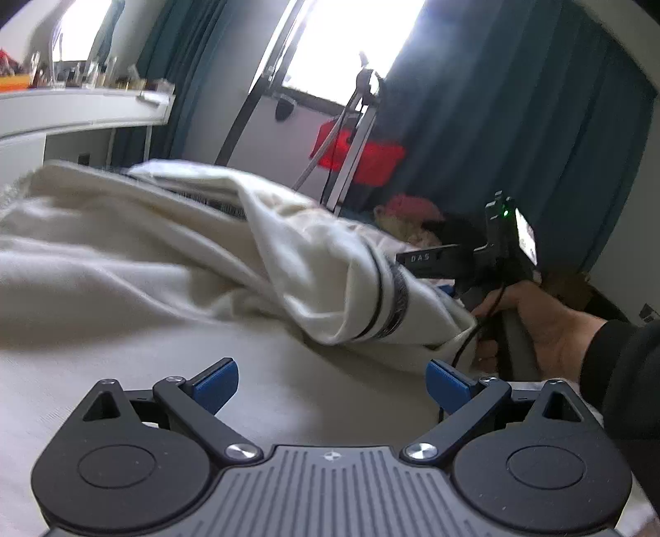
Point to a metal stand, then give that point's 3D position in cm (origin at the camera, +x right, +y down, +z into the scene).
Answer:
(355, 136), at (7.8, -55.3, 100.8)

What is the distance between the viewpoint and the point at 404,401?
0.231 meters

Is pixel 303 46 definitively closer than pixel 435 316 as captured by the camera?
No

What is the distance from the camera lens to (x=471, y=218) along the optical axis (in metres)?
1.550

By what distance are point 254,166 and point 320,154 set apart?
68.6 cm

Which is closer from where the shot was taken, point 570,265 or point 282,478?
point 282,478

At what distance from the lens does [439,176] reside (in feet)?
4.875

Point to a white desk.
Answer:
(82, 112)

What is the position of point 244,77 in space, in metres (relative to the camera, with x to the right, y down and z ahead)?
(-0.511, -1.209, 1.396)

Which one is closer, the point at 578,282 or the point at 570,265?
the point at 578,282

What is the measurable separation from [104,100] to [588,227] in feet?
8.771

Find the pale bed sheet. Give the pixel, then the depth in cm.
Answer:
(268, 371), 20.7 cm

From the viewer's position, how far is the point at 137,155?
139.0 centimetres

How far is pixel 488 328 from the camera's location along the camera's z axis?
0.268 metres

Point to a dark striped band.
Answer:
(391,301)

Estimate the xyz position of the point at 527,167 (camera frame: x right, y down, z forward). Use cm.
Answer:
(109.3, -68.5, 137.9)

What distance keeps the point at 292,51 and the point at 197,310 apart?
1829 mm

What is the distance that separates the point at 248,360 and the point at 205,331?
0.041m

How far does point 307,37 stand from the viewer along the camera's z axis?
1348 millimetres

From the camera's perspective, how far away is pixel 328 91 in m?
1.487

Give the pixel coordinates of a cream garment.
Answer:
[173,256]

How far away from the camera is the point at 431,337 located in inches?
9.61
